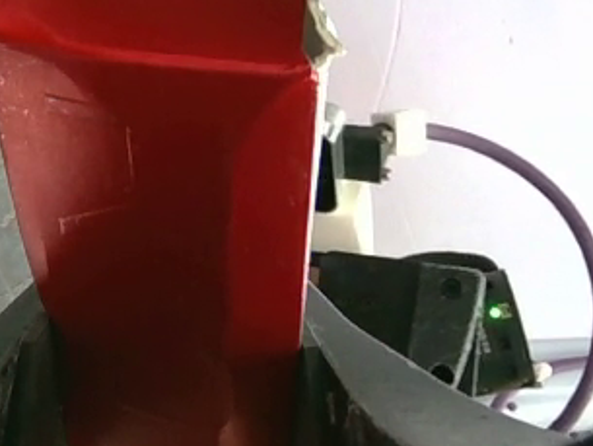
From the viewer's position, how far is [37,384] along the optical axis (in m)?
0.093

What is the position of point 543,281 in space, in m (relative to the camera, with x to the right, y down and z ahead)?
(0.267, 0.063, 0.887)

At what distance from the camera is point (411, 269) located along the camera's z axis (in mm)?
290

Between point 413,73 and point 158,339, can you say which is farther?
point 413,73

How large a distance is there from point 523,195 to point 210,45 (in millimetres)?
819

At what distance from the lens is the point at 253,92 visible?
7.7cm

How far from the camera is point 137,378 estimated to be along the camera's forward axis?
0.344 feet

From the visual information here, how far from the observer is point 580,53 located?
806 mm

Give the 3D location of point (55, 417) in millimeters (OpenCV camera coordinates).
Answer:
(-34, 28, 105)

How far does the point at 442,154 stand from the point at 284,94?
787mm

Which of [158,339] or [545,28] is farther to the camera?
[545,28]

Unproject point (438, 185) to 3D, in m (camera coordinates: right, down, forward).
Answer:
(0.151, -0.041, 0.858)

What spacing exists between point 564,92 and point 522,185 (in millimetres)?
106

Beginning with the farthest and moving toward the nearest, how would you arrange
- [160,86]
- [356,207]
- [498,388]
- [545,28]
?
1. [545,28]
2. [498,388]
3. [356,207]
4. [160,86]

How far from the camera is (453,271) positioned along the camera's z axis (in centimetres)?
28.6

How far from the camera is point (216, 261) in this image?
0.091 m

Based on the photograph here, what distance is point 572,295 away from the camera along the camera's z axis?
2.927 feet

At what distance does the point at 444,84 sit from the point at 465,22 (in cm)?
6.6

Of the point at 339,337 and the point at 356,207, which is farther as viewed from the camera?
the point at 356,207

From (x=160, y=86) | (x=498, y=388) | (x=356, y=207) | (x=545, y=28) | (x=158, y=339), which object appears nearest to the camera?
(x=160, y=86)

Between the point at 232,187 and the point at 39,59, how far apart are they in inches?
0.99

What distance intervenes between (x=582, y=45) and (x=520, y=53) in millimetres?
59

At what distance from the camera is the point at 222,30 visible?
79mm
